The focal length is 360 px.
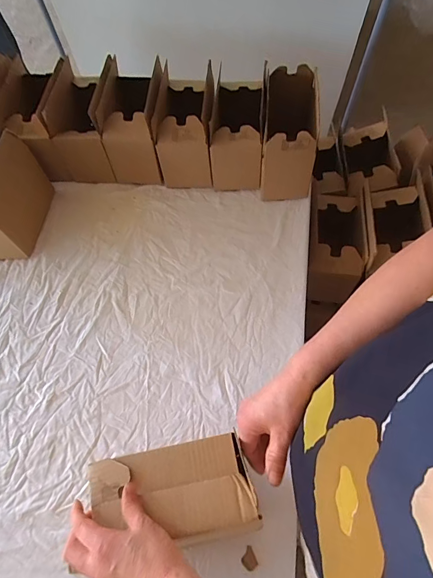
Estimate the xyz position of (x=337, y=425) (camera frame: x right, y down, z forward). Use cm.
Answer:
(10.9, 12.3, 32.5)

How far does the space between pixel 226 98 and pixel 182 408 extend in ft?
2.169

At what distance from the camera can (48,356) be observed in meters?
0.677

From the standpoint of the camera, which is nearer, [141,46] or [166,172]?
[166,172]

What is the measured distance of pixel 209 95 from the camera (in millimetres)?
716

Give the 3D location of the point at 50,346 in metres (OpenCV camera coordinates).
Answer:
(-0.315, 0.109, 0.686)

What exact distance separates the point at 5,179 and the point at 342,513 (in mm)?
764

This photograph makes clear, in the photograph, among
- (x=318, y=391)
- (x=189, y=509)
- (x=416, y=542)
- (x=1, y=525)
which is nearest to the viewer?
(x=416, y=542)

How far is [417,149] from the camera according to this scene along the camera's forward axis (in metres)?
1.220

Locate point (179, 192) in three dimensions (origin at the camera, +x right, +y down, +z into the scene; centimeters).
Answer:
(-8.8, -22.7, 84.8)

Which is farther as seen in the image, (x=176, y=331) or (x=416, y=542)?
(x=176, y=331)

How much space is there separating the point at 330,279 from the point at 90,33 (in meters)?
0.996

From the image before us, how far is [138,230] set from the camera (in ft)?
2.641

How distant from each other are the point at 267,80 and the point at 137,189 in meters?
0.369

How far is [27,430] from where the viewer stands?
0.617 m

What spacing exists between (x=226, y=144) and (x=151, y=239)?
0.835ft

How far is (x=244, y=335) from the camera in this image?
68.2 cm

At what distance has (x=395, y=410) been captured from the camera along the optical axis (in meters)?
0.259

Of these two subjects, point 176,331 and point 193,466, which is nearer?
point 193,466

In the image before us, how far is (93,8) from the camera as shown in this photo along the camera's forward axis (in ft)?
3.204

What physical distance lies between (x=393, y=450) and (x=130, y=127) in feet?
2.394

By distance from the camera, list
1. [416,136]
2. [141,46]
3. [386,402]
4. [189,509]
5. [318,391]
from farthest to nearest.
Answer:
[416,136] > [141,46] > [189,509] > [318,391] > [386,402]

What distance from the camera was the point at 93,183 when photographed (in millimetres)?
868
